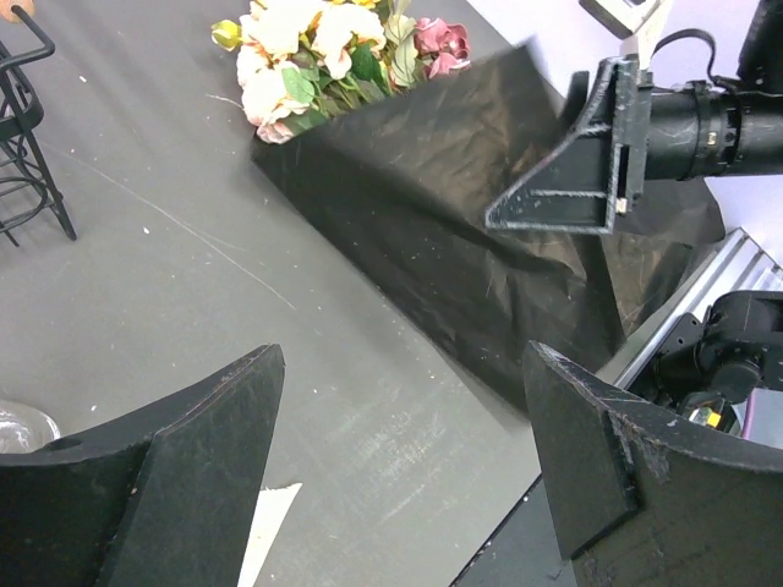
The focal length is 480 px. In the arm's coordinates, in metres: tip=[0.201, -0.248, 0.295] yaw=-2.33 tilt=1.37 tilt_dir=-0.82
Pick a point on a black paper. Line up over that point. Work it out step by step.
Black paper: at (376, 198)
Where the gripper would land: (301, 473)
Offset right in the image ~ 0.033 m
Offset up in the image ~ 0.216 m
Image right, in the arm's axes = (cos(yaw), sin(yaw)) = (cos(-2.33), sin(-2.33)) = (-0.688, -0.725)
Image up, in the arm's axes = (-sin(yaw), cos(yaw)) = (0.725, -0.688)
Move = offset right * image right + offset up * image up = 0.033 * (-0.688, -0.725) + 0.216 * (0.725, -0.688) = (0.134, -0.173) m
Target = tip + move = (0.201, -0.248) + (0.134, -0.173) = (0.335, -0.421) m
Distance to move = sqrt(0.134**2 + (-0.173)**2) = 0.219 m
Lined up before the move (within 0.02 m)? 0.219 >= 0.02, so no
